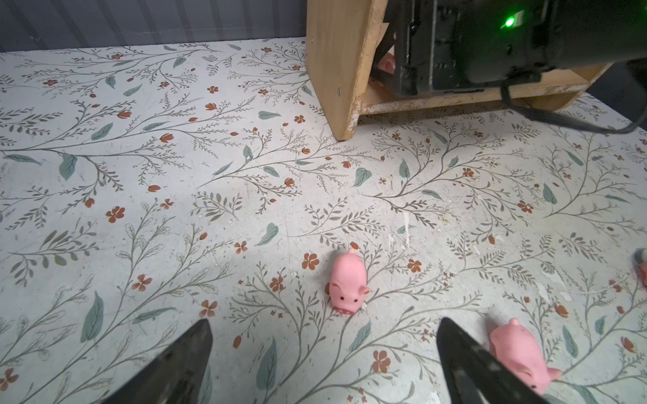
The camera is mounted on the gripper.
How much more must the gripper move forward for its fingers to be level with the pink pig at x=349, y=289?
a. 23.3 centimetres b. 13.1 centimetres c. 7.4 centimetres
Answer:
c
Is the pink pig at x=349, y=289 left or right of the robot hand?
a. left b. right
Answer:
b
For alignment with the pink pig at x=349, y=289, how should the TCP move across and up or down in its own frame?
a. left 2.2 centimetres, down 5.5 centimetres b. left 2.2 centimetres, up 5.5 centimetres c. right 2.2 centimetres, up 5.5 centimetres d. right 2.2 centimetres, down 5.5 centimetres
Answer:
d
